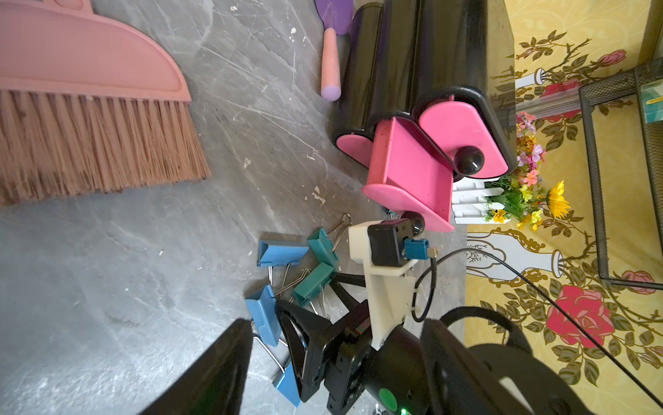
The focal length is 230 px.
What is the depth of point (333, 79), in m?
0.28
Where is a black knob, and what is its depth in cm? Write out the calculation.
Position in the image: (468, 159)
Endpoints: (469, 146), (469, 175)
Size in the image = 175 − 146 = 29 px
True size ≈ 3.0 cm
Distance = focal length × true size ÷ size in the image = 230 × 3.0 ÷ 29 = 23.8 cm
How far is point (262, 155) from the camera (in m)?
0.25
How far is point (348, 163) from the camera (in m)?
0.35
